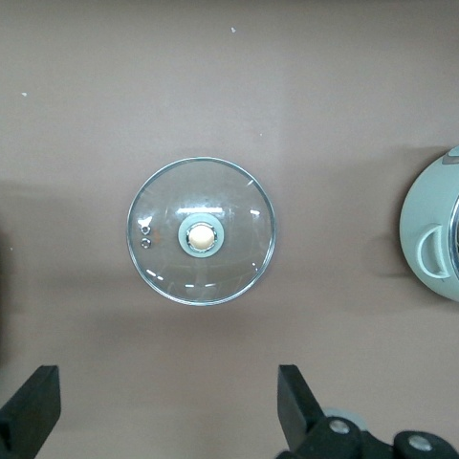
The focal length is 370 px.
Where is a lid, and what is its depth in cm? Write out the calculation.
Pixel: (201, 232)
Edge pixels: (127, 231), (275, 231)
Span in pixels = 275 − 127 = 148 px
True span ≈ 24.0 cm
Distance from the camera = focal length × true span ÷ span in pixels = 370 × 24.0 ÷ 148 = 60.0 cm
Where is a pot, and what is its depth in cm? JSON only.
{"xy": [435, 245], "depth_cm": 49.1}
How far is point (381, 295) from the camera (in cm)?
61.4
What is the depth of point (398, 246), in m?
0.606
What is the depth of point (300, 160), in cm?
59.1
